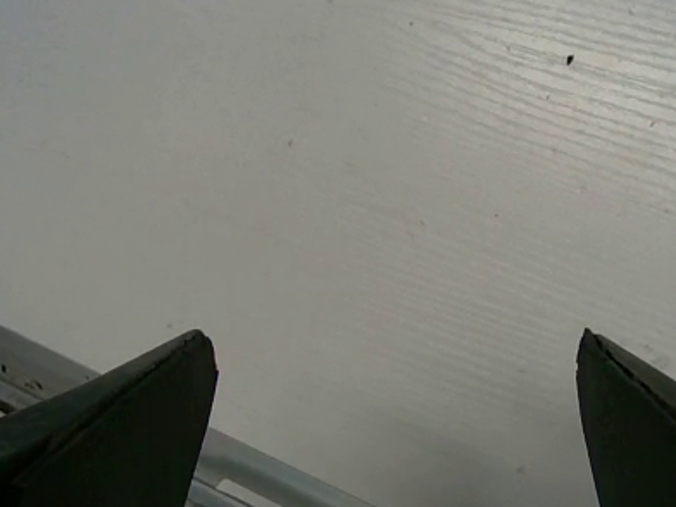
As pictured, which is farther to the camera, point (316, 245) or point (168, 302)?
point (168, 302)

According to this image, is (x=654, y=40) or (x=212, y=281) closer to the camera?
(x=654, y=40)

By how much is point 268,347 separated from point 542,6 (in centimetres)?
18.2

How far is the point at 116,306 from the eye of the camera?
13.14 inches

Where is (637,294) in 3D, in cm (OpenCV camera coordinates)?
(11.2, 1.5, 24.2)

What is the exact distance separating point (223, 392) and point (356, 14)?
0.574 ft

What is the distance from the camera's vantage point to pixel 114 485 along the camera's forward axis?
4.17 inches

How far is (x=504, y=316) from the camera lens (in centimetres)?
26.2

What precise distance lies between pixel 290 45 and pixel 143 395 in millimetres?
215

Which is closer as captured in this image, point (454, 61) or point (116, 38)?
point (454, 61)

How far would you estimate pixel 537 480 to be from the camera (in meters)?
0.256

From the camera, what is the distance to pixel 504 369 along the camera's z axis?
261 millimetres

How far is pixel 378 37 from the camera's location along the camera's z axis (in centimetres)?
28.3

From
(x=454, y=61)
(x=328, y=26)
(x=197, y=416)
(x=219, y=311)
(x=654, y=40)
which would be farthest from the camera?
(x=219, y=311)

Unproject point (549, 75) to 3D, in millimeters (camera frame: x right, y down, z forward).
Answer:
(82, -69, 256)

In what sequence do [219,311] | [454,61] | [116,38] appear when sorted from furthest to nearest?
1. [116,38]
2. [219,311]
3. [454,61]

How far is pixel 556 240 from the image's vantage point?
0.254m

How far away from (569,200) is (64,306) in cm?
24.5

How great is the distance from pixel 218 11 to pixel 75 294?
5.93 inches

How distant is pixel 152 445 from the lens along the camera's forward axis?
11.9 cm

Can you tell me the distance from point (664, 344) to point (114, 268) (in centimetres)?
24.7

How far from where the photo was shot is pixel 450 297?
0.270 m

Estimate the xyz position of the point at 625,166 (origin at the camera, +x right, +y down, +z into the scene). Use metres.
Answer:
(0.108, -0.033, 0.244)
